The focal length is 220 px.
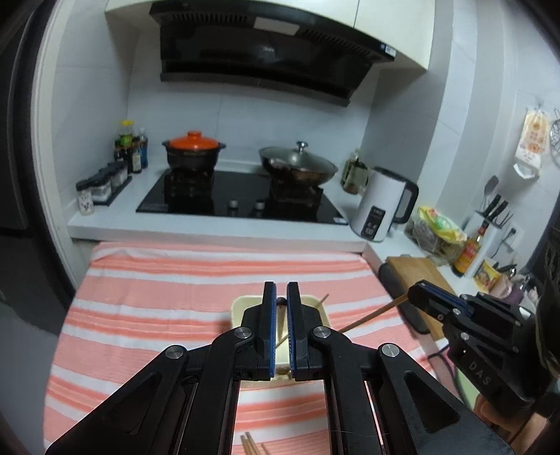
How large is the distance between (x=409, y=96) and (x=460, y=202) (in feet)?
1.705

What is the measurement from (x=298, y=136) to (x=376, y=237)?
65.8 centimetres

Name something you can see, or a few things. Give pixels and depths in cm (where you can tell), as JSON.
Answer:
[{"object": "cream utensil holder", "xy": [246, 304]}, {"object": "striped tablecloth", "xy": [155, 292], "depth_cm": 44.8}]

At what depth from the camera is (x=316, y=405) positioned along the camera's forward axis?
0.308 m

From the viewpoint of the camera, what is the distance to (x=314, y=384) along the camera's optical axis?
34.8 centimetres

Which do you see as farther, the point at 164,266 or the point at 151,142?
the point at 151,142

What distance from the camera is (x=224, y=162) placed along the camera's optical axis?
3.508 feet

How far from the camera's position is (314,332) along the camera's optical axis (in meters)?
0.077

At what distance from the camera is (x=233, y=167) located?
42.44 inches

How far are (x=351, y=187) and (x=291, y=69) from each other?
2.231 ft

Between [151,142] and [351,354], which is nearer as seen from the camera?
[351,354]

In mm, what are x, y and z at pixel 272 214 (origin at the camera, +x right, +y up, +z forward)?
(-27, 46, 765)

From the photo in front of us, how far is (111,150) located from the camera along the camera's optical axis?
721 mm

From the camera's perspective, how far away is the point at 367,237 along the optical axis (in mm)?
737

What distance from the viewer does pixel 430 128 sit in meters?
0.667

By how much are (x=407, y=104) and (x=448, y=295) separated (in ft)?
3.252

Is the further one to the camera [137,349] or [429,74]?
[429,74]

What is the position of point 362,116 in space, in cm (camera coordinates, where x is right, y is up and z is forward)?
(45.8, 61.8, 106.2)
